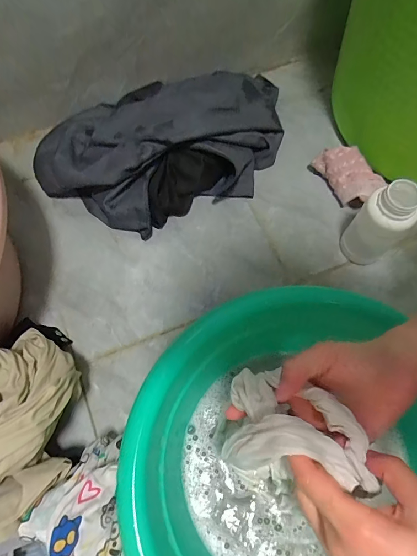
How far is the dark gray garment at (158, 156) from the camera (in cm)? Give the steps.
Edges: (39, 186), (278, 90)
Actual size: about 37.8 cm
Size in the image = sqrt((278 - 39)^2 + (186 - 90)^2) = 258 px
Focal length: about 350 px
Distance = focal length * actual size / size in the image = 350 * 37.8 / 258 = 51.3 cm
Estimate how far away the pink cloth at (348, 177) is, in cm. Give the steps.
Edges: (324, 149), (367, 199)
Actual size: about 9.8 cm
Size in the image = sqrt((367 - 324)^2 + (199 - 149)^2) = 66 px
Distance = focal length * actual size / size in the image = 350 * 9.8 / 66 = 52.0 cm
